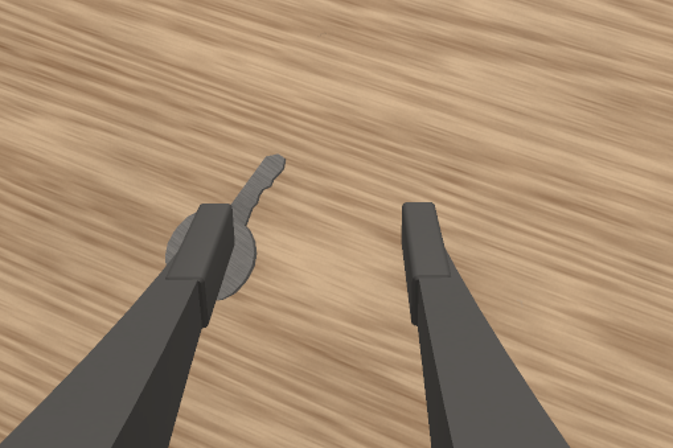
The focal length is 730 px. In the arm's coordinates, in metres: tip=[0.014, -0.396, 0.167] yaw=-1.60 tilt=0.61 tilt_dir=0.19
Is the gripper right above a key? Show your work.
Key: pixel (242, 233)
Going straight down, the gripper lands at: (367, 254)
Error right in the image: about -0.039 m
Error up in the image: about 0.007 m
Image right, in the arm's axes = (cos(yaw), sin(yaw)) = (cos(-1.60), sin(-1.60)) = (-0.029, -1.000)
Image up, in the arm's axes = (-sin(yaw), cos(yaw)) = (1.000, -0.029)
Move = error right * image right + error up * image up = -0.039 * (-0.029, -1.000) + 0.007 * (1.000, -0.029) = (0.008, 0.039) m
New position = tip + move = (0.014, -0.396) + (0.008, 0.039) = (0.022, -0.357) m
Distance to move = sqrt(0.008^2 + 0.039^2) = 0.040 m
Lined up (within 0.02 m)? 0.040 >= 0.02, so no
